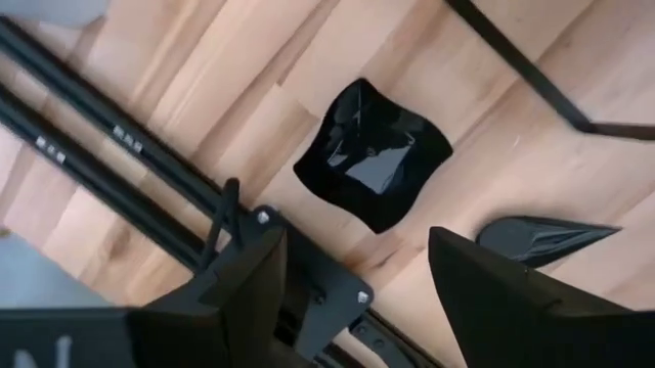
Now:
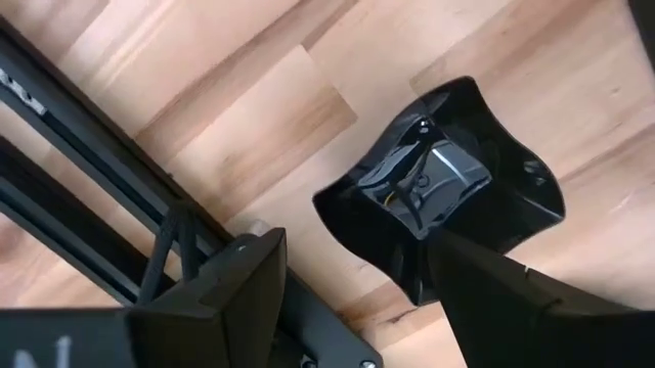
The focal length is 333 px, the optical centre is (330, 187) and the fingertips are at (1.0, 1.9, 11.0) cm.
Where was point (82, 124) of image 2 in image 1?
[160, 155]
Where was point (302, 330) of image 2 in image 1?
[312, 275]
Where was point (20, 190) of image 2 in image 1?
[131, 201]
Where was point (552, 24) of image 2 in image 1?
[420, 41]
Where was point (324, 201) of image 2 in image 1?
[302, 169]
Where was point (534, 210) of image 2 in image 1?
[437, 151]
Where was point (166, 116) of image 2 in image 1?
[207, 141]
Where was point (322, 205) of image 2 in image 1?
[302, 173]
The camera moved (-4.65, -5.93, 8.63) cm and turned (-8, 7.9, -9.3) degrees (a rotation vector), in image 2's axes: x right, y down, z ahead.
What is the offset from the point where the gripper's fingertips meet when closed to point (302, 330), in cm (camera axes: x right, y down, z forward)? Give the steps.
Match in image 1: (312, 275)
Lens distortion: small
With the camera's turn undone = (312, 275) rotated by (8, -7.9, 9.3) degrees = (256, 220)
Disparity in y = 220 - 330 = -110 px
Pixels from centre = 220 - 187 = 33 px
Depth = (focal length × move down - pixels from centre × move ahead) / disparity = (333 × (-5.93) - 33 × 8.63) / (-110) = (-1974.69 - 284.79) / (-110) = -2259.48 / (-110) = 20.5 cm
Right of the camera = (x - centre x) × depth / focal length = (302 - 330) × 20.5 / 333 = -1.7 cm
Down from the camera = (y - centre y) × depth / focal length = (330 - 187) × 20.5 / 333 = 8.8 cm
Offset = (right, down, depth) - fingertips = (-1.7, 8.8, 20.5) - (1.0, 1.9, 11.0) = (-2.7, 6.9, 9.5) cm
Would closing now pinch that exact spot? no
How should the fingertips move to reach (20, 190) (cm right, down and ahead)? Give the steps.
Match in image 1: (131, 201)
Lens distortion: small
With the camera's turn undone = (131, 201) rotated by (8, -7.9, 9.3) degrees = (64, 113)
Disparity in y = 113 - 190 = -77 px
Pixels from centre = 113 - 187 = -74 px
Depth = (focal length × move down - pixels from centre × move ahead) / disparity = (333 × (-5.93) - (-74) × 8.63) / (-77) = (-1974.69 - (-638.62)) / (-77) = -1336.07 / (-77) = 17.4 cm
Right of the camera ≈ -16.4 cm
Down from the camera ≈ 0.2 cm
Offset = (right, down, depth) - fingertips = (-16.4, 0.2, 17.4) - (1.0, 1.9, 11.0) = (-17.4, -1.7, 6.4) cm
Would closing now pinch that exact spot? no
